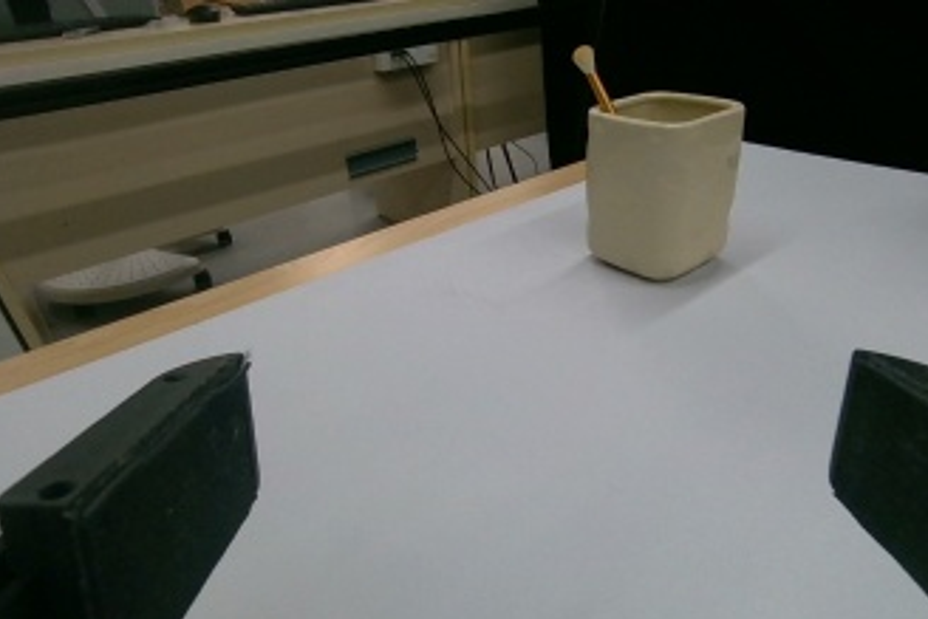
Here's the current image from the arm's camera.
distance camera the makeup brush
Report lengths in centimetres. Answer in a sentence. The makeup brush has a depth from the camera of 39.4 centimeters.
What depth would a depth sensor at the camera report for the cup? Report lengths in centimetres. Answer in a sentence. The range from the camera to the cup is 36.8 centimeters.
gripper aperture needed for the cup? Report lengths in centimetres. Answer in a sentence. For the cup, the width is 9.7 centimeters.
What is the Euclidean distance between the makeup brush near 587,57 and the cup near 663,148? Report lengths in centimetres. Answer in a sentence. Taking depth into account, the makeup brush near 587,57 and the cup near 663,148 are 8.2 centimeters apart.
